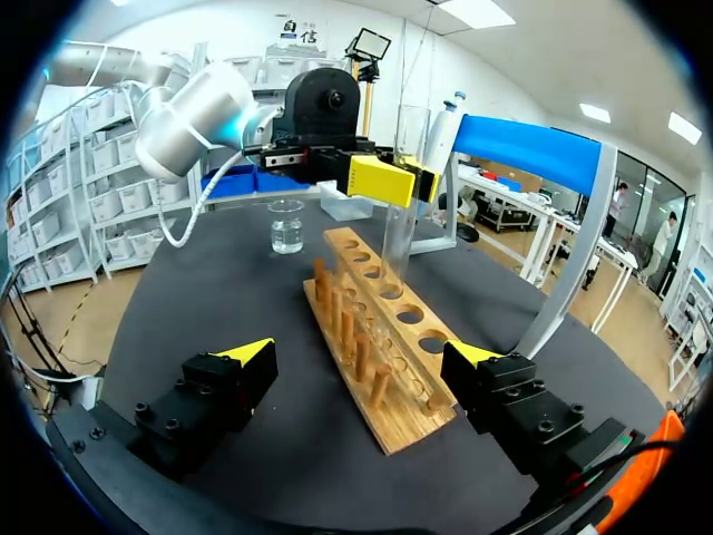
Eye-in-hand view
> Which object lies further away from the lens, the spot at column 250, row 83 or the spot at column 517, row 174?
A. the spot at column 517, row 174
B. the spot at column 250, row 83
A.
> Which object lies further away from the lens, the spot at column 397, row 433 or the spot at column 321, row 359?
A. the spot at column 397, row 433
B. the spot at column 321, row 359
B.
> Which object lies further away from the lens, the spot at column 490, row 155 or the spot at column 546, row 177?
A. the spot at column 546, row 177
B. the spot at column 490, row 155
B.
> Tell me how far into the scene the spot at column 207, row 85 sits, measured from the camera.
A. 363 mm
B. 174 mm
B.
